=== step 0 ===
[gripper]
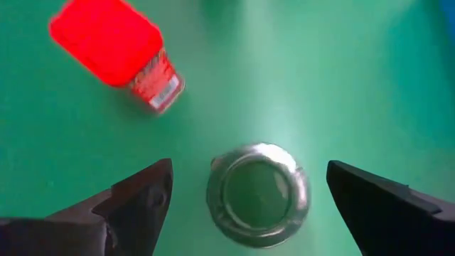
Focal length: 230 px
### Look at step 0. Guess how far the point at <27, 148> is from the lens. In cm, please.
21.5

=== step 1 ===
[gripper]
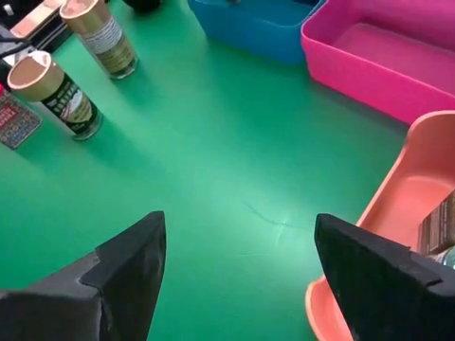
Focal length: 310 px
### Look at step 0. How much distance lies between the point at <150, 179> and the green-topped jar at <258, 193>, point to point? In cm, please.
4.6

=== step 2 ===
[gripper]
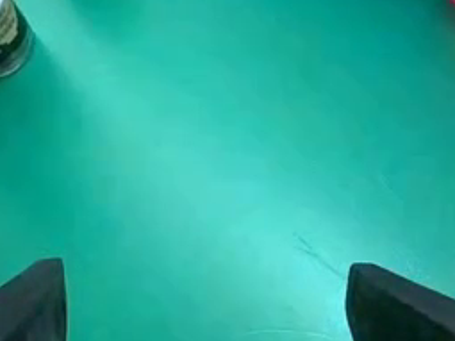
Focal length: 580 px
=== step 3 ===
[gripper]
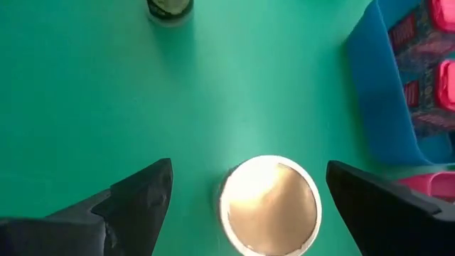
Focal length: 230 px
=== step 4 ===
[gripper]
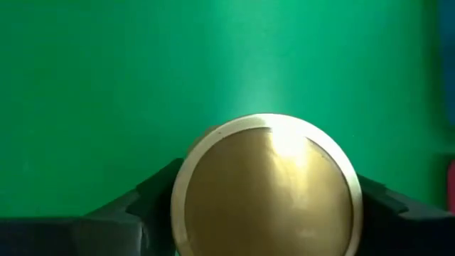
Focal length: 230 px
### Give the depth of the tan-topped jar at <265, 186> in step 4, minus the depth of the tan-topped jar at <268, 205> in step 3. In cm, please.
-5.8

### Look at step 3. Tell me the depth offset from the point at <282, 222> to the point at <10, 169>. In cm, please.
8.9

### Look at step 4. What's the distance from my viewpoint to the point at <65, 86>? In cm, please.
17.9

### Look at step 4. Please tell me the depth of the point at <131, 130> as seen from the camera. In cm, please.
17.9

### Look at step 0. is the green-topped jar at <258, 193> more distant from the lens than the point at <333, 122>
no

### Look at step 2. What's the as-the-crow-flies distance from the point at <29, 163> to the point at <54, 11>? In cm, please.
14.0

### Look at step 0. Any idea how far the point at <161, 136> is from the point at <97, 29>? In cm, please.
10.2

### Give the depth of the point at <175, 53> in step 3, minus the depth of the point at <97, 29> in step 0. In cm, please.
12.7

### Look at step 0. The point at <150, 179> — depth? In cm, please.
8.1

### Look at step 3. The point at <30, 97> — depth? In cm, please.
23.6

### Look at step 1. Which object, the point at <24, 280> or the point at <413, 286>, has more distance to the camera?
point at <24, 280>

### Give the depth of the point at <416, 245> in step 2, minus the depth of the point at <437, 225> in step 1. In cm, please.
8.2

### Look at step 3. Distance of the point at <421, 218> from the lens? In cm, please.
6.1

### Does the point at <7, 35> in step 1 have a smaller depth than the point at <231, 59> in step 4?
no

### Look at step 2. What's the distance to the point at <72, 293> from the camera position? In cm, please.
34.1

